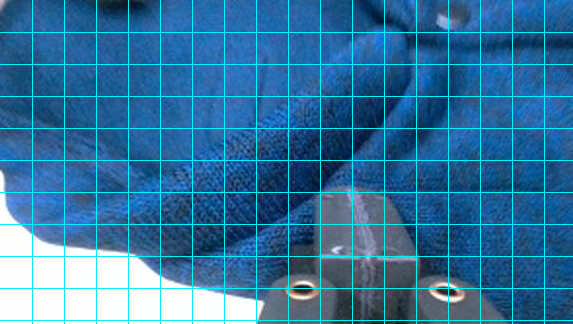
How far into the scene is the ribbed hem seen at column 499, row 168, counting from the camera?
It's about 98mm away.
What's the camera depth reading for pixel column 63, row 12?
It's roughly 180mm from the lens.
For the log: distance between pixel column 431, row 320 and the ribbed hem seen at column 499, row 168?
Estimated: 53mm.
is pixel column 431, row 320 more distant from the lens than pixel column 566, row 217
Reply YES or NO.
NO
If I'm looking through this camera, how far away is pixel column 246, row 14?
Depth: 176mm.
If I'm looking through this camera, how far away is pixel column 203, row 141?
That's 137mm.
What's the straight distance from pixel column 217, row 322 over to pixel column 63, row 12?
Just about 148mm.
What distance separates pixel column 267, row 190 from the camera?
Around 100mm.
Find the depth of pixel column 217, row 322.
Somewhere near 98mm.
